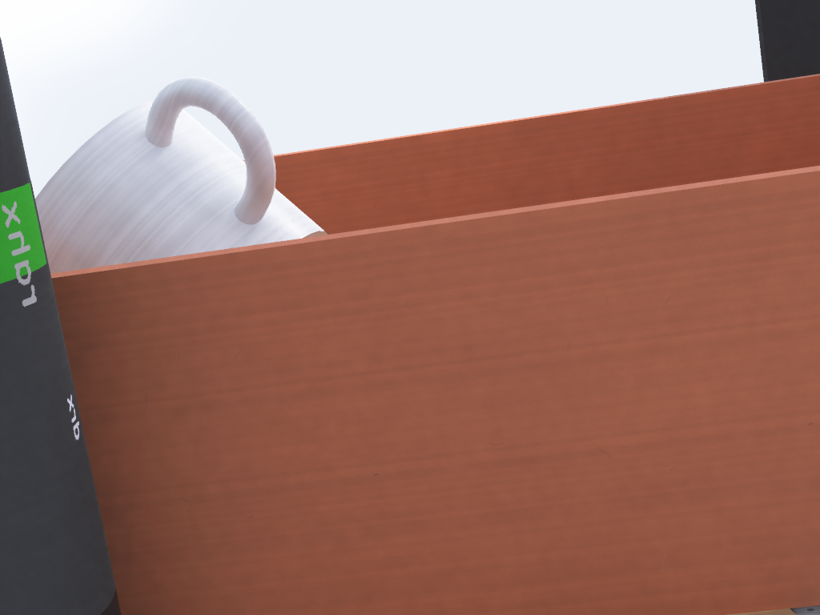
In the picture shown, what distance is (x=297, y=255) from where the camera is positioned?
406 millimetres

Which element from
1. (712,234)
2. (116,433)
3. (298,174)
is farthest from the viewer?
(298,174)

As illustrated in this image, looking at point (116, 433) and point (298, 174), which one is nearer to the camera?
point (116, 433)

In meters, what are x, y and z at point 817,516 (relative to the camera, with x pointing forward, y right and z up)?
(0.406, 0.111, -0.057)

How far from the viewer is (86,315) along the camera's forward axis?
1.368ft

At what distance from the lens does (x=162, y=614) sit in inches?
17.08

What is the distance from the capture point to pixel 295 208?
21.20 inches

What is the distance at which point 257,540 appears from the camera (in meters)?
0.43

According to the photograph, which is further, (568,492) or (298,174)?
(298,174)

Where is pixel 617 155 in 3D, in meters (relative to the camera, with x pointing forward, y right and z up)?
(0.680, 0.094, 0.069)

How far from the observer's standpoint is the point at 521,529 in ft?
1.36

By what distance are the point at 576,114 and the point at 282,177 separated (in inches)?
5.51

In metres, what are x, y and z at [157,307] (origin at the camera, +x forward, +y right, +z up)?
(0.414, -0.070, 0.000)

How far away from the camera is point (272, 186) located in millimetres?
504

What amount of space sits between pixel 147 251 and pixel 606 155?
25.6cm

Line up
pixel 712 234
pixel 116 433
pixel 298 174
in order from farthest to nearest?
pixel 298 174 > pixel 116 433 > pixel 712 234

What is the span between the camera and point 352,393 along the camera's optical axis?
1.355ft

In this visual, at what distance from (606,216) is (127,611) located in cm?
18.0

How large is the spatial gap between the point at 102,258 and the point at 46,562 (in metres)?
0.17

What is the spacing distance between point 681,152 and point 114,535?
13.78 inches

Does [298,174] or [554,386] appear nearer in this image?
[554,386]

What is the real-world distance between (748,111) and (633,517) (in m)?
0.31

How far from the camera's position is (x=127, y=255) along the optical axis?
50.5cm
